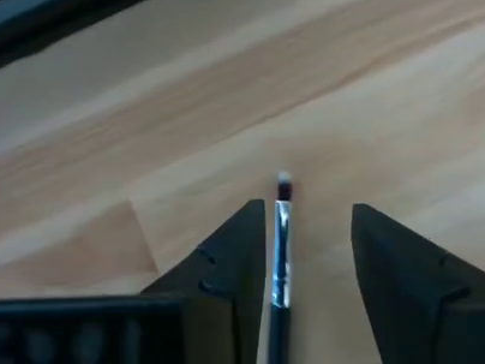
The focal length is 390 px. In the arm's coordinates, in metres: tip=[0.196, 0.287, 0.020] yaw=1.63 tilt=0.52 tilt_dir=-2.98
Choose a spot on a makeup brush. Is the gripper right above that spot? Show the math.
Makeup brush: at (281, 255)
Spot straight below the gripper: (313, 219)
Error right in the image: about -0.010 m
Error up in the image: about -0.010 m
Image right, in the arm's axes = (cos(yaw), sin(yaw)) = (cos(1.63), sin(1.63)) = (-0.059, 0.998)
Image up, in the arm's axes = (-sin(yaw), cos(yaw)) = (-0.998, -0.059)
Move = error right * image right + error up * image up = -0.010 * (-0.059, 0.998) + (-0.010) * (-0.998, -0.059) = (0.011, -0.009) m
Goal = tip + move = (0.196, 0.287) + (0.011, -0.009) = (0.207, 0.278) m
Distance to move = sqrt(0.011^2 + (-0.009)^2) = 0.014 m
Lined up (within 0.02 m)? 0.014 < 0.02, so yes
